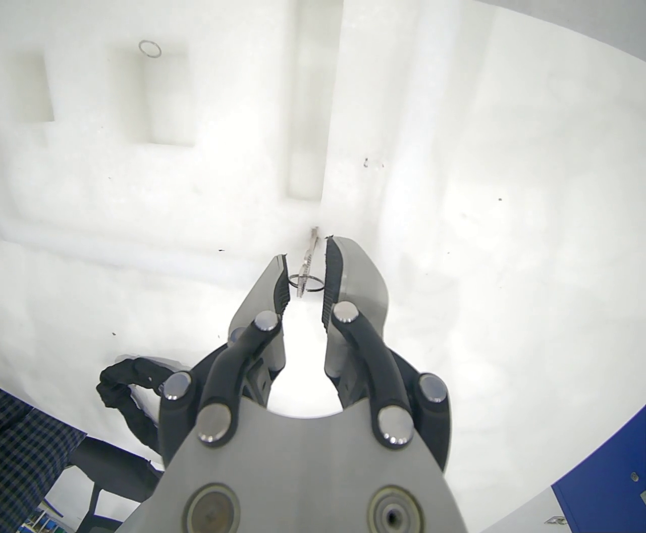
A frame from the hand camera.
<question>How far does the camera sit from the surface at 443,433?</question>
<answer>6.1 cm</answer>
<question>How far does the camera sit from the surface at 283,219?</question>
<answer>17.0 cm</answer>
<question>How far does the camera sit from the surface at 456,416?</question>
<answer>23.6 cm</answer>
<question>How far does the camera sit from the surface at 99,285?</question>
<answer>23.7 cm</answer>
<question>How far does the camera sit from the surface at 443,151?</question>
<answer>13.3 cm</answer>
<question>How far does the camera sit from the surface at 511,485?</question>
<answer>27.0 cm</answer>
<question>please estimate depth for the surface at 317,306</question>
<answer>20.7 cm</answer>
